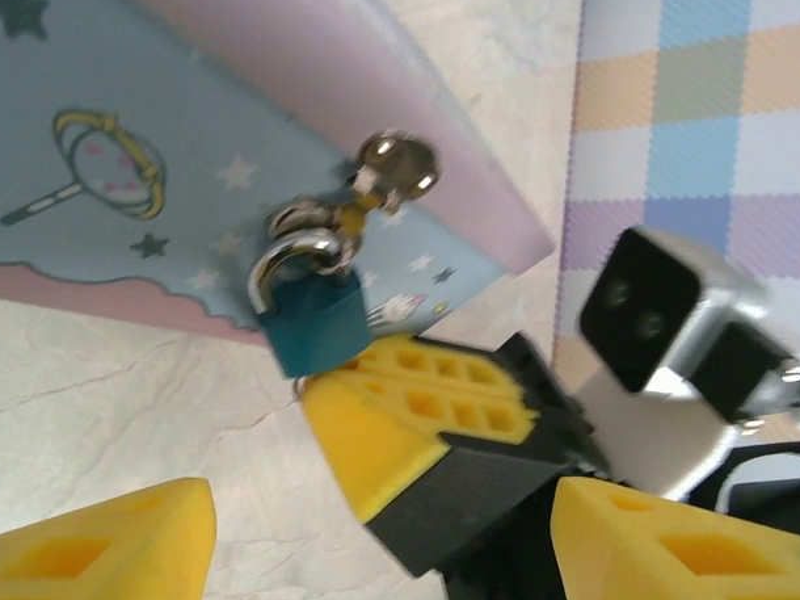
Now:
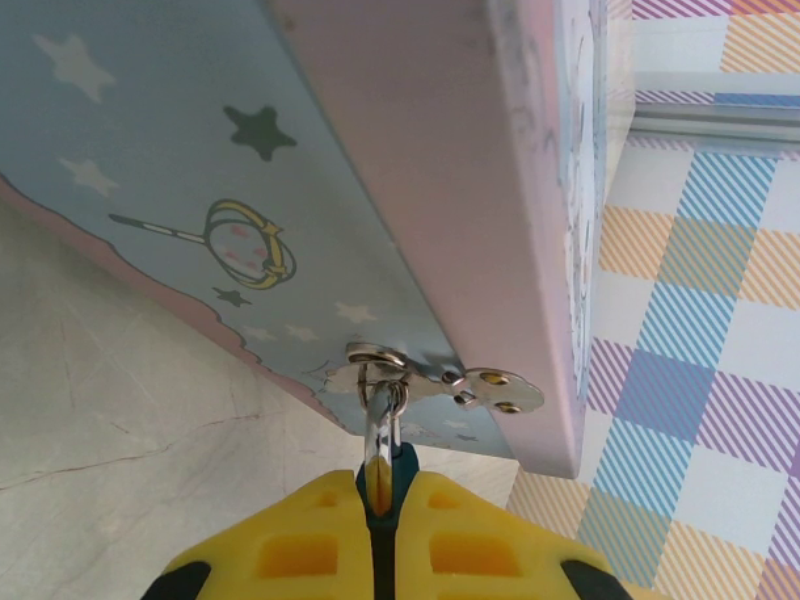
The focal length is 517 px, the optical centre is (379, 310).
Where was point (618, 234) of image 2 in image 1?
[602, 89]
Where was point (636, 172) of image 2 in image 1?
[607, 18]
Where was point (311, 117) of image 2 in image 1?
out of view
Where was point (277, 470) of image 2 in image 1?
[247, 374]
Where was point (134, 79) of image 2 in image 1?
out of view
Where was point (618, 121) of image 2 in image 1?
out of view
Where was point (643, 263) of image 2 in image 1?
[634, 110]
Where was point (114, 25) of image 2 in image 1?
out of view
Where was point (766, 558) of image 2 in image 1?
out of view
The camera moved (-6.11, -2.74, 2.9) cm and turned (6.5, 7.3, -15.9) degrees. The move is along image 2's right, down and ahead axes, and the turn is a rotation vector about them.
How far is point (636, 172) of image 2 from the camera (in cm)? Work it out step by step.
Same point in image 1: (607, 18)
Lens distortion: small
With the camera's turn undone = (607, 18) rotated by (-6.5, -7.3, 15.9) degrees = (580, 159)
Disparity in x = 580 − 636 = -56 px
Pixels from centre = 580 − 379 = 201 px
Depth = (focal length × move right − pixels from centre × move ahead) ÷ disparity = (517 × (-6.11) − 201 × 2.9) ÷ (-56) = (-3158.87 − 582.9) ÷ (-56) = -3741.77 ÷ (-56) = 66.8 cm
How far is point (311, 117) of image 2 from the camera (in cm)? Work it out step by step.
Same point in image 1: out of view, so can't triangulate
Depth by eye ≈ 4.5 cm
